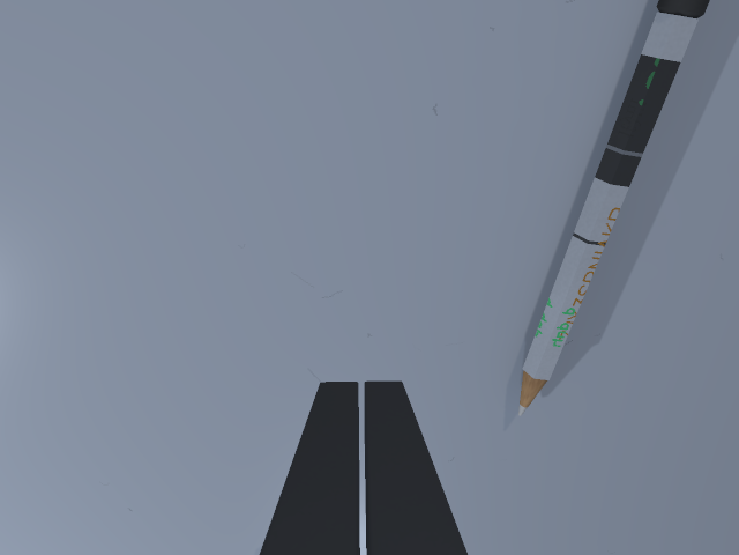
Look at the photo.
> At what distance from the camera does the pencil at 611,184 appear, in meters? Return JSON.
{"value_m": 0.126}
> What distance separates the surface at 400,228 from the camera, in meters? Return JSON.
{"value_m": 0.140}
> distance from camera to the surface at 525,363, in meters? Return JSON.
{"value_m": 0.156}
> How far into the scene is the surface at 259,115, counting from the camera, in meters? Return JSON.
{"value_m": 0.125}
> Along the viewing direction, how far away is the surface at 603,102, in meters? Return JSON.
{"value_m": 0.125}
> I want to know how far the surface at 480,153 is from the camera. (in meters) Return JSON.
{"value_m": 0.130}
